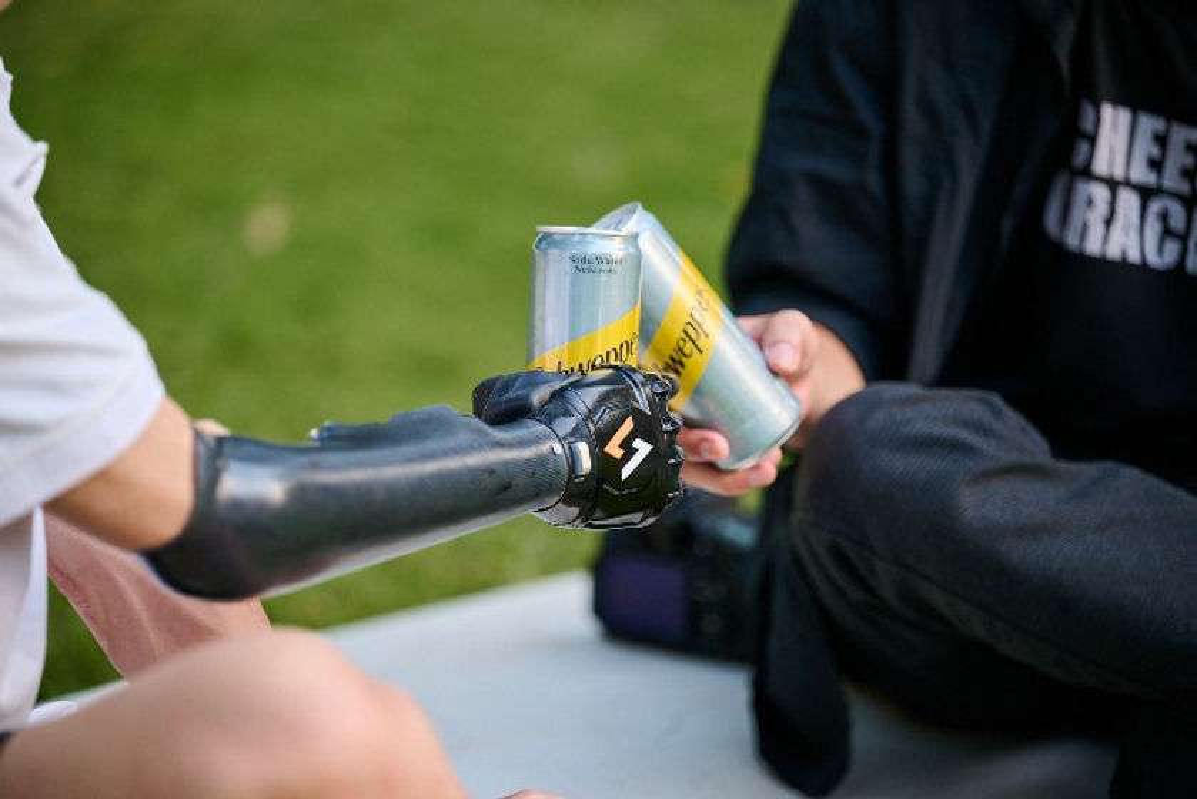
Q: The aluminum can at (704, 348) and the point at (90, 405): which is further from the camera?
A: The aluminum can at (704, 348) is further away.
Q: what depth is the point at (952, 353) at
A: Depth: 126.9 centimeters.
Q: Estimate depth: the point at (705, 421).
A: 111.6 centimeters, roughly.
Q: Check whether the distance from the camera to the point at (1127, 353) exceeds 200 centimeters.
A: no
